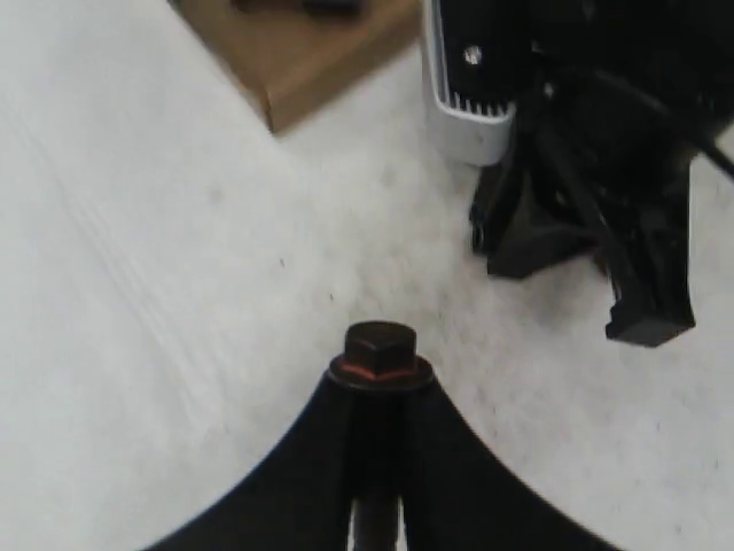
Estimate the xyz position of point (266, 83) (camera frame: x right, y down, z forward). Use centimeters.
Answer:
(-7.9, -13.0, 44.2)

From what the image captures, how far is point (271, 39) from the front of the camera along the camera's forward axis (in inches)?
16.43

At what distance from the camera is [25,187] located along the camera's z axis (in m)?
0.390

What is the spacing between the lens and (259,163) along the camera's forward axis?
1.342ft

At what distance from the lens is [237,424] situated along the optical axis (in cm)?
32.2

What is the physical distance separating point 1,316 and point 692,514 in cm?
41.3

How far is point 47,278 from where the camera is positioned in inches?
14.13

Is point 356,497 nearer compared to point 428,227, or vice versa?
point 356,497

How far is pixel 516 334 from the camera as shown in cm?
35.6

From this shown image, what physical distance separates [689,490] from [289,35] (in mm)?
392

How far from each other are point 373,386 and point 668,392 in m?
0.308

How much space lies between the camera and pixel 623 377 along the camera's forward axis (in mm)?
346

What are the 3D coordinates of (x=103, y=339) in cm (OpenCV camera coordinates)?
(-15.8, 5.3, 34.2)

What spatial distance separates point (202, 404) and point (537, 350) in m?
0.203

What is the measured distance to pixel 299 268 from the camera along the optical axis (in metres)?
0.371

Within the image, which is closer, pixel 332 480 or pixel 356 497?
pixel 332 480

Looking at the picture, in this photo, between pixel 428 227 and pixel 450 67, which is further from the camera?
pixel 428 227
